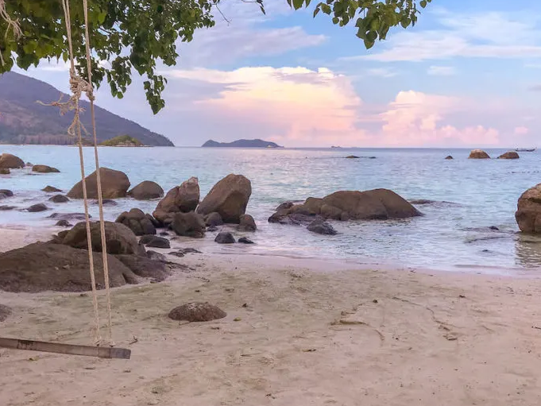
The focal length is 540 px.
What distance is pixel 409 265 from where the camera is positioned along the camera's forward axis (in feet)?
34.0

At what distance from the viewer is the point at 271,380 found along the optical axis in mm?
4179

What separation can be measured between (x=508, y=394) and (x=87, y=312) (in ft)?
13.9

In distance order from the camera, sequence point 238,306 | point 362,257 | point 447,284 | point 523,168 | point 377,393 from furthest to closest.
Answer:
point 523,168, point 362,257, point 447,284, point 238,306, point 377,393

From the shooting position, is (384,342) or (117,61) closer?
(384,342)

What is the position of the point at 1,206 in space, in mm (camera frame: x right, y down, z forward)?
(-9063, 130, 18315)

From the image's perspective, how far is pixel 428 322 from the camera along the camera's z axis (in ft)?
19.0

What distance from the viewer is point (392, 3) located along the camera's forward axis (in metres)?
5.07

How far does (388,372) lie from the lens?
14.4ft

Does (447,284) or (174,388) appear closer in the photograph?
(174,388)

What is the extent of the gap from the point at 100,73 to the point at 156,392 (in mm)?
4636

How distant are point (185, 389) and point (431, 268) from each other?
6955 millimetres

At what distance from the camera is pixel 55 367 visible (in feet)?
14.0

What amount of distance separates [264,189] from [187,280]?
23474 mm

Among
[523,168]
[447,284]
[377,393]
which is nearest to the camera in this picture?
[377,393]

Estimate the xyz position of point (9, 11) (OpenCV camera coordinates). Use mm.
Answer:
(-2728, -2000, 5623)

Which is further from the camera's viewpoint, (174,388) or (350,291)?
(350,291)

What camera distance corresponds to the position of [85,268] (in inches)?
289

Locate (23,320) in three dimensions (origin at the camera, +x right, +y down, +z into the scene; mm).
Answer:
(-2509, 1193, 5555)

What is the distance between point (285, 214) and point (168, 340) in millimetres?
12870

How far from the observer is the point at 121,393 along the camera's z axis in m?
3.86

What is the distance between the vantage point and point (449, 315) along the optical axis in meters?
6.07

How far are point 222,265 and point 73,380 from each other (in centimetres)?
507
